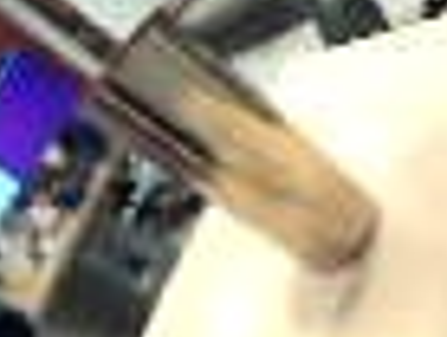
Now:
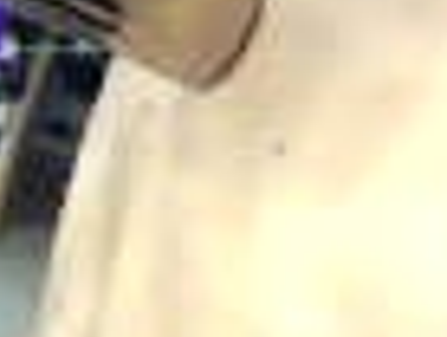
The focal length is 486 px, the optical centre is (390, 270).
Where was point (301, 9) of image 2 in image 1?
[410, 225]
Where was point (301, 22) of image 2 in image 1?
[410, 236]
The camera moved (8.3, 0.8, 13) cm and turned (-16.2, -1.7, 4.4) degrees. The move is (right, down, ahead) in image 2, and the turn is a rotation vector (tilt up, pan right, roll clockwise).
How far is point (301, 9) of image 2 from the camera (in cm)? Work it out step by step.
In image 1: (410, 225)
Lens distortion: too large to triangulate
Depth: about 26.9 cm
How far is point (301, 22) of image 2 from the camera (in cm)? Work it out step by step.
In image 1: (410, 236)
Lens distortion: too large to triangulate
Depth: about 26.5 cm
